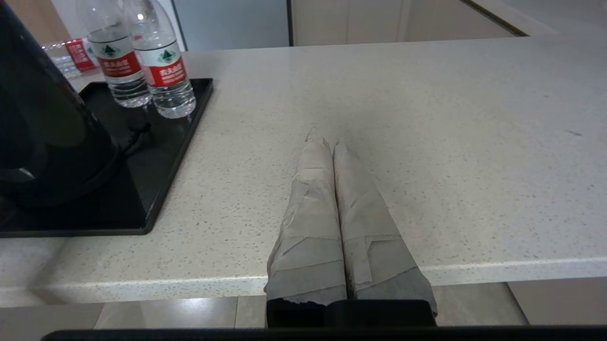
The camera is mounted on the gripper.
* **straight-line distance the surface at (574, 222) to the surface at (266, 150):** 36.3cm
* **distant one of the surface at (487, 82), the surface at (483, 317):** The surface at (483, 317)
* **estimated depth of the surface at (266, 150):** 42.2cm
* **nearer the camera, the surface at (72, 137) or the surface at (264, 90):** The surface at (72, 137)
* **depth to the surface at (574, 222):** 31.3cm
